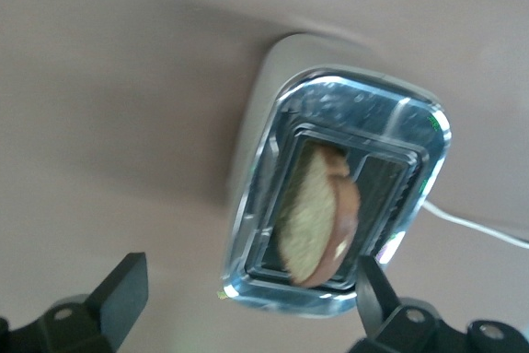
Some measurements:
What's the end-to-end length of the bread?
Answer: 111 millimetres.
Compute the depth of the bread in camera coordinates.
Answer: 267 millimetres.
